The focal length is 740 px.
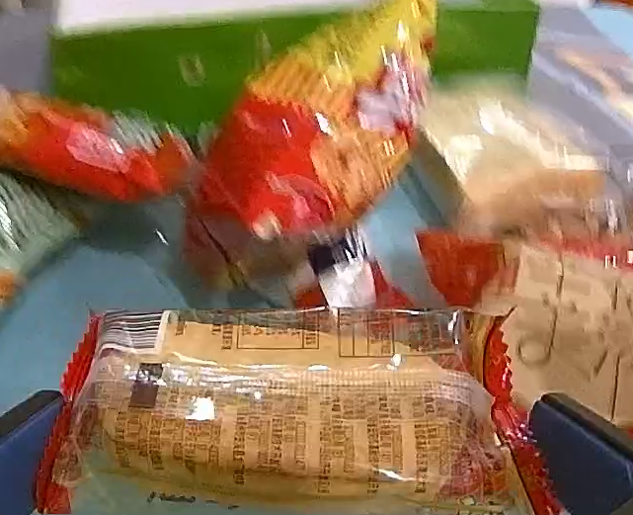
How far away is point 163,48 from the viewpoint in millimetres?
322

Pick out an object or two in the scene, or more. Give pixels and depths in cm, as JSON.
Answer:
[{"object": "tall red-yellow bag", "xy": [324, 150], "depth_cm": 20.7}, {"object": "green box", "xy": [188, 61], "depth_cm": 32.9}, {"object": "orange-red bag", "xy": [60, 136], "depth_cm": 23.8}, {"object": "cake pack", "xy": [286, 414], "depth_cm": 11.8}, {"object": "red cracker pack", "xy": [593, 334], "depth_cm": 19.1}]

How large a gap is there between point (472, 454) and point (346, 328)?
3.2 centimetres

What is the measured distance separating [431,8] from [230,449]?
16.3 centimetres

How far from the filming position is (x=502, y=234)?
0.925 feet

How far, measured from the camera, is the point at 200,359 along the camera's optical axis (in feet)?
0.411

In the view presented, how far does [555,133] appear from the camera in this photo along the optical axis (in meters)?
0.307

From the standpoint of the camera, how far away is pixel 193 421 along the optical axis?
117 mm

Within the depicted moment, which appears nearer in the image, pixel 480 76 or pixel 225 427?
pixel 225 427

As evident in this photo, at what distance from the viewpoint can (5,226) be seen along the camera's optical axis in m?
0.249

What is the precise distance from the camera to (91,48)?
31.1cm

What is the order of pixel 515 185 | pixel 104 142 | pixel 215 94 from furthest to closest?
pixel 215 94 > pixel 515 185 > pixel 104 142

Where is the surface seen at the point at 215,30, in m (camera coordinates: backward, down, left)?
(-0.323, -0.103, 0.046)

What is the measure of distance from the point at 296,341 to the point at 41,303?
0.169 meters

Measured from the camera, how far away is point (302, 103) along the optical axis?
21.5 cm

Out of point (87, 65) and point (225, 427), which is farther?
point (87, 65)

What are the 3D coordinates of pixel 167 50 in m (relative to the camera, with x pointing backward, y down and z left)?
(-0.323, -0.094, 0.068)

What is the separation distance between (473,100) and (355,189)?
15.4cm
